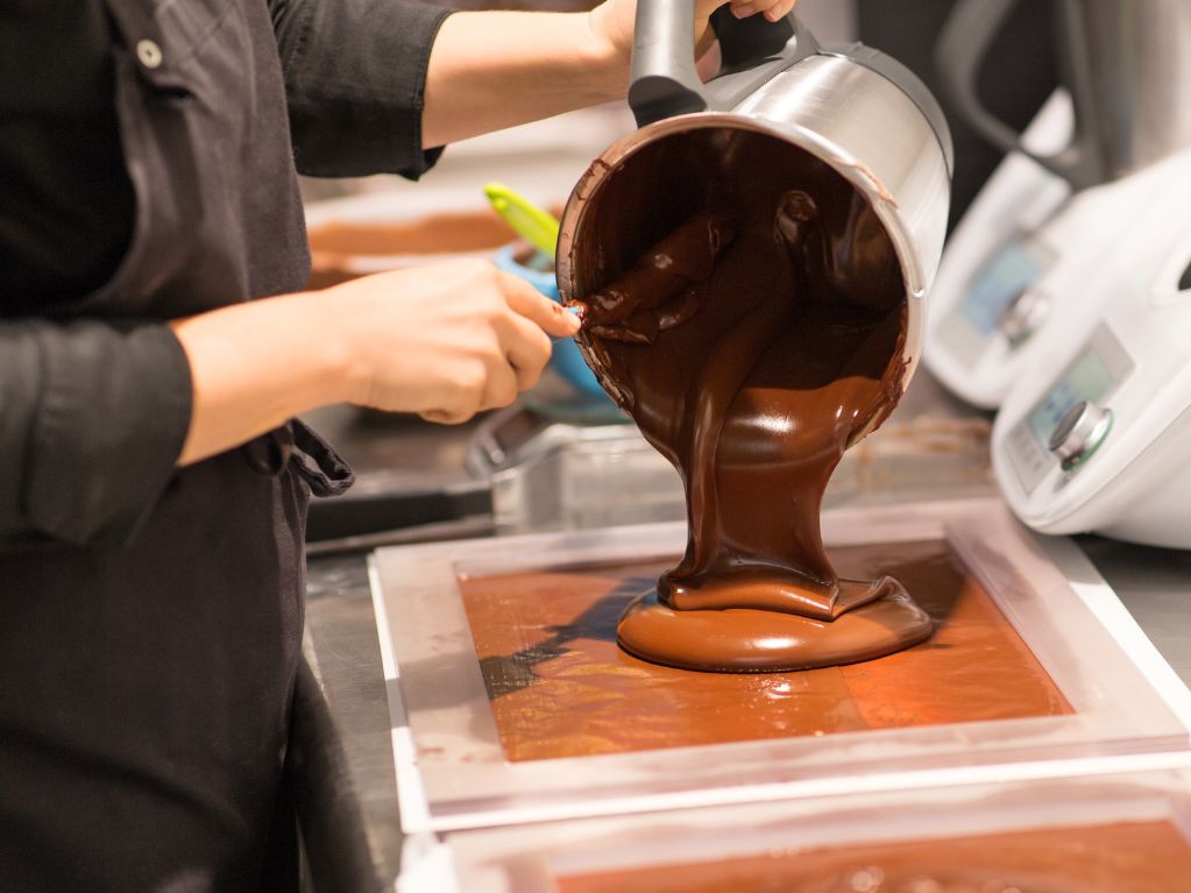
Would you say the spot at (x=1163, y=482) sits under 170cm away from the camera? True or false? True
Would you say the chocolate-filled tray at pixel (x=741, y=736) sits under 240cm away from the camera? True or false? True
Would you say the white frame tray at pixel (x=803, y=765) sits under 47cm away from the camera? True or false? False
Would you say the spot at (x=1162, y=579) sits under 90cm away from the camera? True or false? False
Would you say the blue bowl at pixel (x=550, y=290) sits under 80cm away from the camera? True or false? False
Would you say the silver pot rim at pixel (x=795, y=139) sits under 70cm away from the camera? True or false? False
